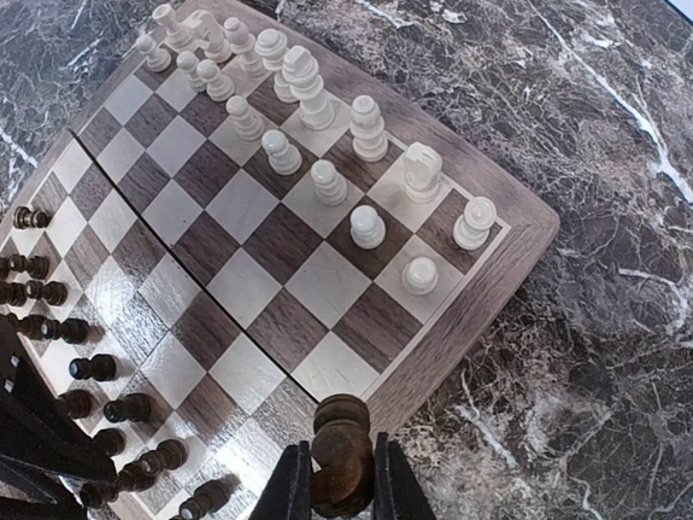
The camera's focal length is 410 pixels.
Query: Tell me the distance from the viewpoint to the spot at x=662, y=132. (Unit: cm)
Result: Somewhere near 21cm.
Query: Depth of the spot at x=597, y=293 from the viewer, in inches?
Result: Close to 8in.
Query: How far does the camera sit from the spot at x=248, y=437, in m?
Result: Somewhere near 0.18m.
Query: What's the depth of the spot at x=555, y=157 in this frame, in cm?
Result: That's 21cm.
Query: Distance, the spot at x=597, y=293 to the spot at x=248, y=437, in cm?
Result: Roughly 20cm.
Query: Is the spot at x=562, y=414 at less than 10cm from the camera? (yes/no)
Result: no
